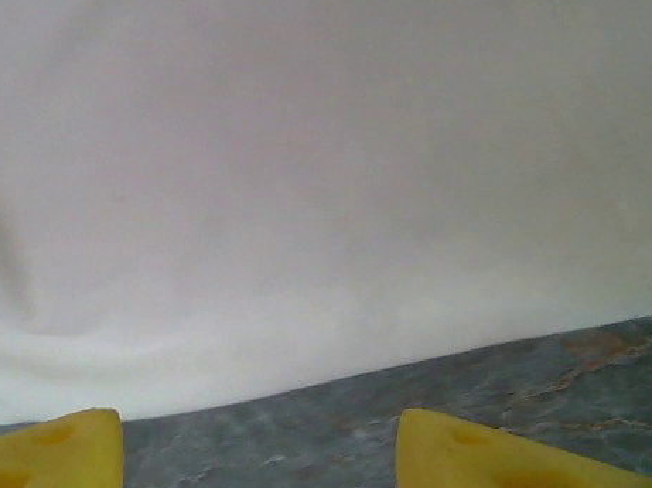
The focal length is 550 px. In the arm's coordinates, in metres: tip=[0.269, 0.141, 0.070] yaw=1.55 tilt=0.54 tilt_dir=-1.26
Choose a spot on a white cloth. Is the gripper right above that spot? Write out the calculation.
White cloth: pixel (150, 153)
Spot straight below the gripper: (373, 259)
Gap right in the picture ≈ -0.063 m
Gap up in the picture ≈ 0.013 m
Picture right, in the arm's axes = (cos(yaw), sin(yaw)) = (cos(1.55), sin(1.55)) = (0.021, 1.000)
Picture up, in the arm's axes = (-sin(yaw), cos(yaw)) = (-1.000, 0.021)
Move = gap right * picture right + gap up * picture up = -0.063 * (0.021, 1.000) + 0.013 * (-1.000, 0.021) = (-0.014, -0.063) m
New position = tip + move = (0.269, 0.141) + (-0.014, -0.063) = (0.255, 0.078) m
Distance to move = sqrt((-0.014)^2 + (-0.063)^2) = 0.065 m
Lined up (within 0.02 m)? 0.065 >= 0.02, so no
